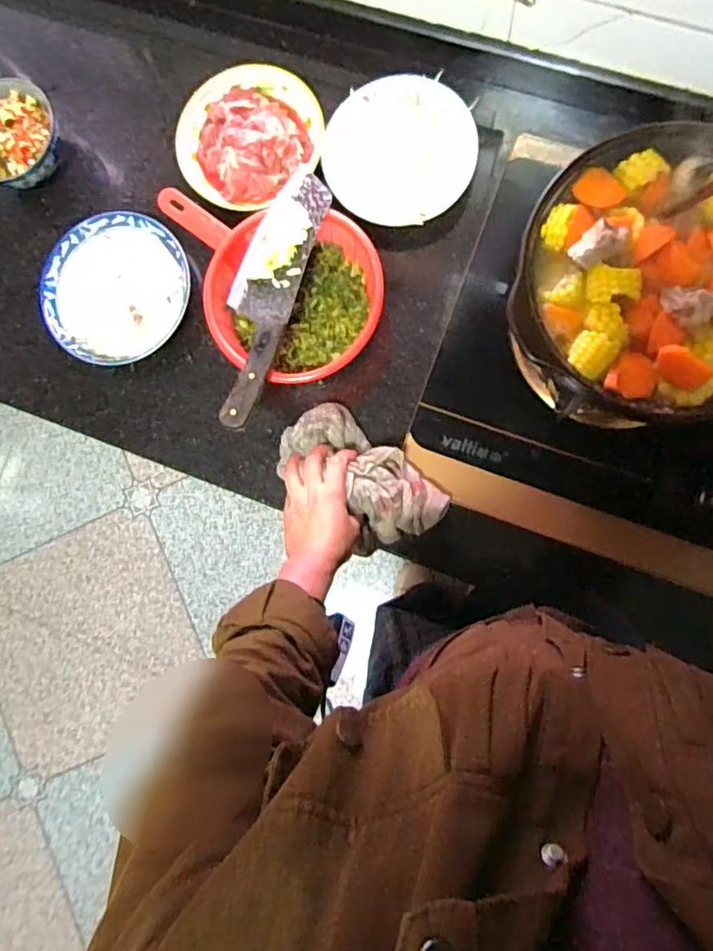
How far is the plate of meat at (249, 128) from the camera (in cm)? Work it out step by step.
Edge pixels: (175, 133), (323, 133)
Actual size ≈ 17.6 cm
Apparent size = 323 − 175 = 148 px
Focal length ≈ 570 px
Distance = focal length × actual size / apparent size = 570 × 17.6 / 148 = 67.8 cm
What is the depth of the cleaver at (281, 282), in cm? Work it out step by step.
Edge pixels: (308, 170), (219, 420)
Actual size ≈ 27.8 cm
Apparent size = √((308 − 219)² + (420 − 170)²) = 265 px
Distance = focal length × actual size / apparent size = 570 × 27.8 / 265 = 59.8 cm
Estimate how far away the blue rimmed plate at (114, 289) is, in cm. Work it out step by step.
Edge pixels: (115, 210), (114, 367)
Actual size ≈ 18.8 cm
Apparent size = √((115 − 114)² + (367 − 210)²) = 157 px
Distance = focal length × actual size / apparent size = 570 × 18.8 / 157 = 68.3 cm
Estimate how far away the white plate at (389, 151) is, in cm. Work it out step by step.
Edge pixels: (321, 151), (478, 151)
Actual size ≈ 18.3 cm
Apparent size = 478 − 321 = 157 px
Distance = focal length × actual size / apparent size = 570 × 18.3 / 157 = 66.4 cm
